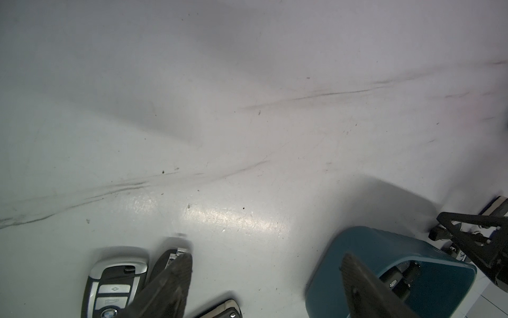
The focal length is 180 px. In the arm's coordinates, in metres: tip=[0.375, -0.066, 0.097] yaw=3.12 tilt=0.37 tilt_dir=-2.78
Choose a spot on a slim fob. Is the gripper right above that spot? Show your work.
Slim fob: pixel (115, 282)
Where the gripper would land: (230, 188)
Gap right in the picture: about -0.101 m
Gap up in the picture: about -0.058 m
Picture right, in the arm's axes = (cos(yaw), sin(yaw)) = (cos(3.12), sin(3.12)) = (-1.000, 0.022)
Picture up, in the arm's axes = (-sin(yaw), cos(yaw)) = (-0.022, -1.000)
Move = gap right * picture right + gap up * picture up = -0.101 * (-1.000, 0.022) + (-0.058) * (-0.022, -1.000) = (0.102, 0.056) m
New position = tip + move = (0.375, -0.066) + (0.102, 0.056) = (0.477, -0.010) m
Length of the move = sqrt(0.102^2 + 0.056^2) = 0.116 m
Lined up (within 0.02 m)? 0.116 >= 0.02, so no
